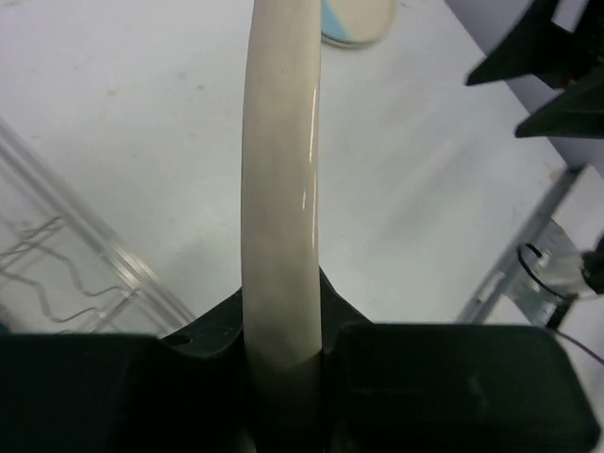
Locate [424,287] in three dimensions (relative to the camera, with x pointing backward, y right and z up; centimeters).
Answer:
(-54.5, 17.7, -8.3)

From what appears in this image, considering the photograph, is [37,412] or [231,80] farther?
[231,80]

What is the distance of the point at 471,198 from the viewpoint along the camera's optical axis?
2.035ft

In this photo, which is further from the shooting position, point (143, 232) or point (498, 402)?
point (143, 232)

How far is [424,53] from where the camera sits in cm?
65.4

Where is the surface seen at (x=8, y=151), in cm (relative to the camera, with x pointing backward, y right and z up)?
(-38.6, -31.3, 8.5)

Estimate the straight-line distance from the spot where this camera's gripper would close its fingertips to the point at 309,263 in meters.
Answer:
0.078

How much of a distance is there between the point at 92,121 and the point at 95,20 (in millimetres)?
136

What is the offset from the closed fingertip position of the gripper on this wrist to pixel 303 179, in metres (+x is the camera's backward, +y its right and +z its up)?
(0.079, 0.006, 0.026)

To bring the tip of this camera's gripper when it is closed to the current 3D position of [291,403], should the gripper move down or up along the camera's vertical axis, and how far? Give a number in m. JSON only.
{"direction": "down", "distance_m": 0.019}

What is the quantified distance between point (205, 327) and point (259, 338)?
1.7 cm

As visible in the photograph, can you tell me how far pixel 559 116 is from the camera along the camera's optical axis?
302 millimetres

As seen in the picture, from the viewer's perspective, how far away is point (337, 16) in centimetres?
58.8

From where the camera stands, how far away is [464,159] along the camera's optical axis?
24.98 inches

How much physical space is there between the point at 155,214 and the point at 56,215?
9.9 cm

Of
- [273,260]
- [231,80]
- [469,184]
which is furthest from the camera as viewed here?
[469,184]

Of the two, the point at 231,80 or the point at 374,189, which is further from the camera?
the point at 374,189

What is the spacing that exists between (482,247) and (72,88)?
623 mm

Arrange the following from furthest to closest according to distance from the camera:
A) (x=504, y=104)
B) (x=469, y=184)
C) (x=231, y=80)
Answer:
1. (x=504, y=104)
2. (x=469, y=184)
3. (x=231, y=80)

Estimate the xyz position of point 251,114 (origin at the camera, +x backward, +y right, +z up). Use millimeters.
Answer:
(-73, -11, 23)

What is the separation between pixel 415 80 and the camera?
631mm

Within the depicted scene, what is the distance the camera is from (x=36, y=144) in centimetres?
39.6

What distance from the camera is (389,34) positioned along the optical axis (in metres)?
0.632

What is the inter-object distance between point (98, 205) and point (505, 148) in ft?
2.211

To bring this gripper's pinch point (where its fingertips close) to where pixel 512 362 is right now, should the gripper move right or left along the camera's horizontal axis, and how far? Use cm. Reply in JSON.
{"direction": "right", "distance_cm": 2.4}

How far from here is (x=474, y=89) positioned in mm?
683

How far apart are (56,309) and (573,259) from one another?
2.361ft
